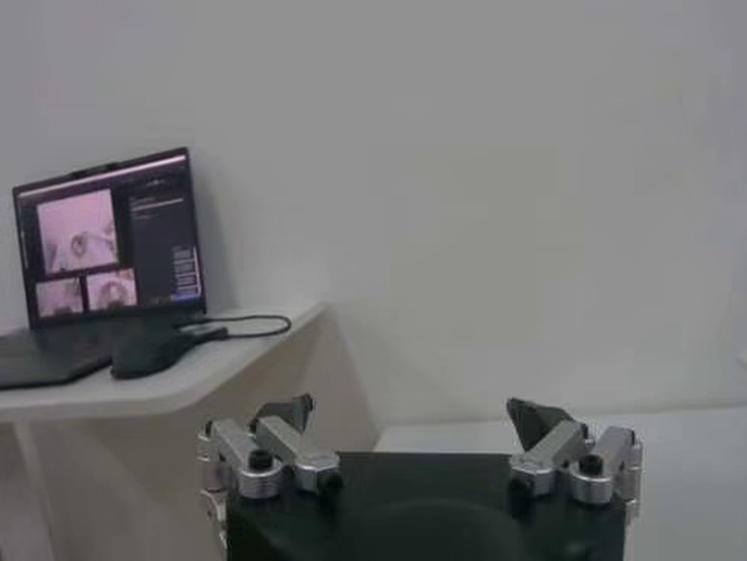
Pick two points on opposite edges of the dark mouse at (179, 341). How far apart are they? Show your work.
True size ≈ 13.3 cm
Endpoints: (113, 364), (223, 327)
Size in pixels = sqrt((223 - 113)^2 + (364 - 327)^2) = 116 px
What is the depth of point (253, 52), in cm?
73.3
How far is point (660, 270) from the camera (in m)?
0.633
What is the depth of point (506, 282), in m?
0.685
